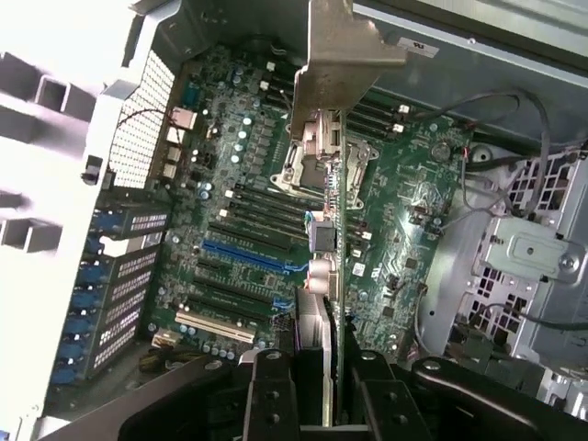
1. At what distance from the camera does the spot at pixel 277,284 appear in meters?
0.39
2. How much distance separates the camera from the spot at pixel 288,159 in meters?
0.38
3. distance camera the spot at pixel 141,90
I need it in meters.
0.29
